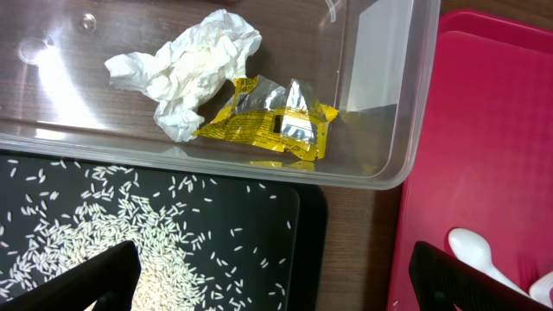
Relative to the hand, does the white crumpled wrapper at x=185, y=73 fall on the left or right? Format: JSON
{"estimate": "left"}
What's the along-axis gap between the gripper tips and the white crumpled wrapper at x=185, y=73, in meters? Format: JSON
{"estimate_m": 0.126}
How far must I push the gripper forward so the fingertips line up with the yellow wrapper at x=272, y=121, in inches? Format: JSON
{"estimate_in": 4.5}
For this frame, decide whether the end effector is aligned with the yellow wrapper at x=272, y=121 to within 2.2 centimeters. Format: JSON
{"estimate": true}
